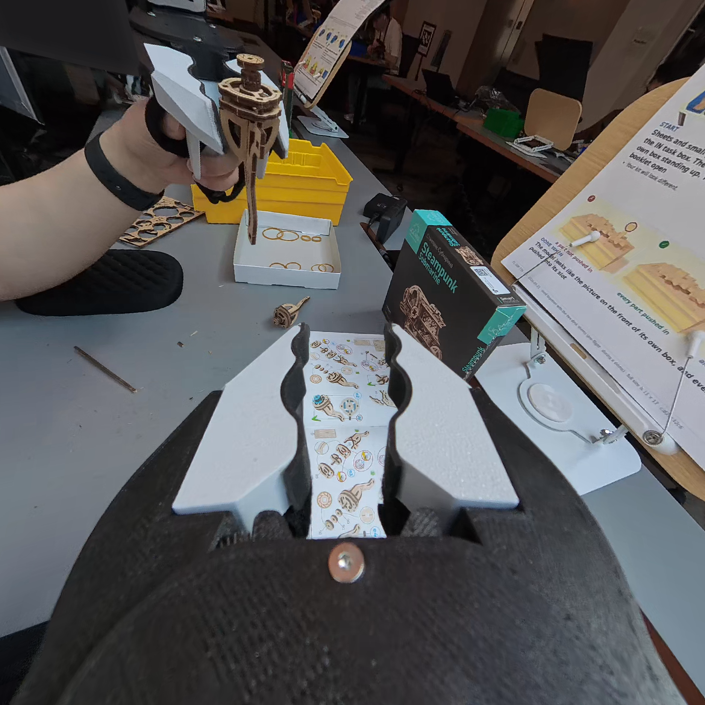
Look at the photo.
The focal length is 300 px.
(1) Out of the grey table at pixel (108,421) and the punched wooden sheet at pixel (159,221), which one is the farther away?
Solution: My answer is the punched wooden sheet.
(2) Is it more than 30 in from the camera to the folded instruction sheet at pixel (345,421)? (Y/N)
Solution: N.
(3) Of the yellow bin at pixel (303,182) and the thin stick at pixel (103,368), which lies nearer to the camera?
Solution: Pretty sure it's the thin stick.
(4) Quick one: the kit box at pixel (444,292) nearer the lens than the surface at (542,122)? (Y/N)
Solution: Y.
(5) what is distance of the document stand at pixel (615,264) to the camera
Solution: I'd say 11.7 in.
(6) distance from camera to the surface at (196,23)?
Solution: It's roughly 8.7 in from the lens.
(7) How far away from the viewer does the surface at (664,137) sit?
Solution: The camera is 10.9 in from the surface at (664,137).
